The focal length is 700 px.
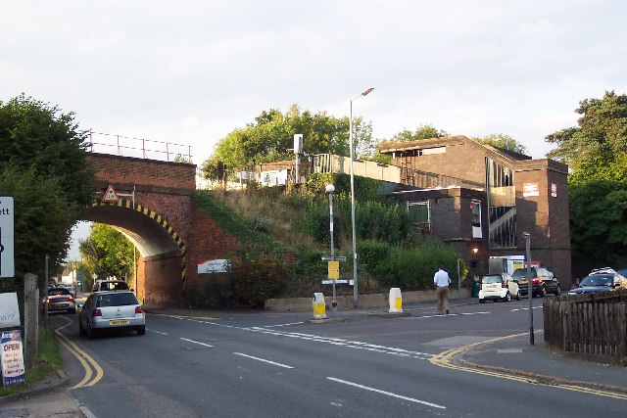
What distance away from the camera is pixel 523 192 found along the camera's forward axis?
170 ft

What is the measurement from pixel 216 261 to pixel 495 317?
16.0 metres

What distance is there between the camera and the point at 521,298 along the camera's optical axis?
133ft

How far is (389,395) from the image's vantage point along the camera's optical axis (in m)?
11.0

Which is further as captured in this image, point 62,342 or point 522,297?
point 522,297

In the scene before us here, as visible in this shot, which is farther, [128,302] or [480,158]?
[480,158]

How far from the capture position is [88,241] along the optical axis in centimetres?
6975

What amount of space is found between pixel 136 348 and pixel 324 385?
8.83 metres

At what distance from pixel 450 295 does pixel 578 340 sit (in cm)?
2699

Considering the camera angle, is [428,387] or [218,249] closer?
[428,387]

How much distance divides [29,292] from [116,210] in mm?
23673

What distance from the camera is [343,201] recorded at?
44375mm

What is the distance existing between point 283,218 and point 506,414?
32.6 meters

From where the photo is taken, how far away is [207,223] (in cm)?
3844

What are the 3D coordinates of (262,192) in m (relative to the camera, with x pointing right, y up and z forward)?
(-3.29, 1.07, 44.97)

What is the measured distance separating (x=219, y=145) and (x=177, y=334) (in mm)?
54012

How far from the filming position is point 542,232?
51.1 m

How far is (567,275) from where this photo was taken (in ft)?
174

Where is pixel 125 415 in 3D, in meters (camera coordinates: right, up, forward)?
(-2.70, -2.98, 10.12)

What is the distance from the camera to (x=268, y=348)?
1822cm

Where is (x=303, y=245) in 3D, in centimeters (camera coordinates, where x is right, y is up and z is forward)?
(-55, -195, 3781)

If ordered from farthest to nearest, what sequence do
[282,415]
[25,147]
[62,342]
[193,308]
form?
1. [193,308]
2. [25,147]
3. [62,342]
4. [282,415]

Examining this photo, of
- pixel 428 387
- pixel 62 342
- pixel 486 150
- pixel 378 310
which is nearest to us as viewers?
pixel 428 387
